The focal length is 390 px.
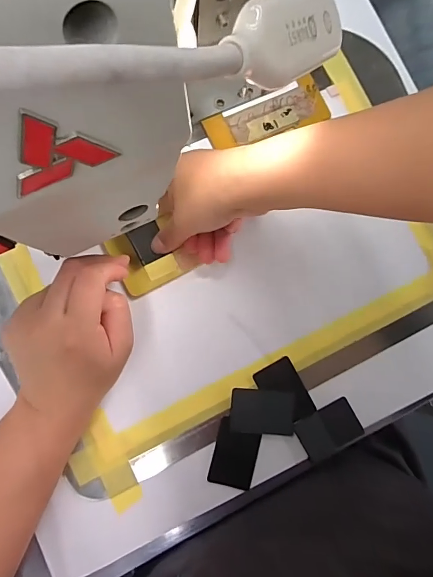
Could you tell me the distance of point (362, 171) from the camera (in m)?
0.19

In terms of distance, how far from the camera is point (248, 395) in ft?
1.05

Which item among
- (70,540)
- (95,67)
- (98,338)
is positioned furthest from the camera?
(70,540)

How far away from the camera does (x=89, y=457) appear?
30.3cm

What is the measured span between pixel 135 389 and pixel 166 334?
51 millimetres

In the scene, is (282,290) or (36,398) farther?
(282,290)

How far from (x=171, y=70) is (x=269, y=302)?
0.25 metres

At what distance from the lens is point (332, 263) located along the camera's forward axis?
13.60 inches

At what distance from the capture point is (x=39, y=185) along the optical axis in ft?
0.44

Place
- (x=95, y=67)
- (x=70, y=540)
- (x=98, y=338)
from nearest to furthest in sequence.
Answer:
(x=95, y=67), (x=98, y=338), (x=70, y=540)

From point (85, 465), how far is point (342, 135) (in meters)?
0.29

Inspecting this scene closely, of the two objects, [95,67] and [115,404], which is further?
[115,404]

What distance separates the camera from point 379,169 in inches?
7.42

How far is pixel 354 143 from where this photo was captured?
0.19 metres

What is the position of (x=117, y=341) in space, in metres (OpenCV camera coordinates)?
(-0.067, 0.036, 0.260)

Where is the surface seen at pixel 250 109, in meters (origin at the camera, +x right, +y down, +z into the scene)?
(0.031, -0.163, 0.351)

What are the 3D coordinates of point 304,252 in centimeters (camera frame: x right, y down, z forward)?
(7.8, -3.2, 34.3)

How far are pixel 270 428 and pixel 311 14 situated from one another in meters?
0.28

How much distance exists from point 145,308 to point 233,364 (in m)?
0.09

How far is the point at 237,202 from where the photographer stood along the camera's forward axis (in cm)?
24.0

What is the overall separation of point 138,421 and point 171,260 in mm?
134

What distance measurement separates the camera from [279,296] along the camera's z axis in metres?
0.33

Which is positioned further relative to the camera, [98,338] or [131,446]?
[131,446]
